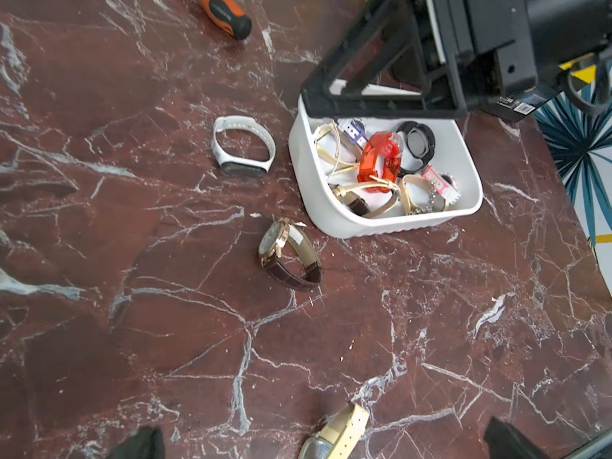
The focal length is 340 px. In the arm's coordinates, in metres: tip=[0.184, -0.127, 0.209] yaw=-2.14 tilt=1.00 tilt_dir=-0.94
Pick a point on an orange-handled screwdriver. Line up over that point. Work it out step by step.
Orange-handled screwdriver: at (213, 3)
Spot straight below the gripper: (192, 421)
Error right in the image ≈ -0.043 m, after correcting for the viewing angle (in raw pixels, the point is right of the landing spot)
Error up in the image ≈ 0.402 m
Image right, in the arm's axes = (cos(yaw), sin(yaw)) = (cos(-2.14), sin(-2.14)) = (-0.539, -0.842)
Image up, in the arm's axes = (-sin(yaw), cos(yaw)) = (0.842, -0.539)
Move = error right × image right + error up × image up = -0.043 × (-0.539, -0.842) + 0.402 × (0.842, -0.539) = (0.362, -0.180) m
New position = tip + move = (0.184, -0.127) + (0.362, -0.180) = (0.546, -0.307) m
Distance to move = √(0.362² + (-0.180)²) = 0.404 m
Lined up before the move (within 0.02 m)? 0.404 ≥ 0.02, so no
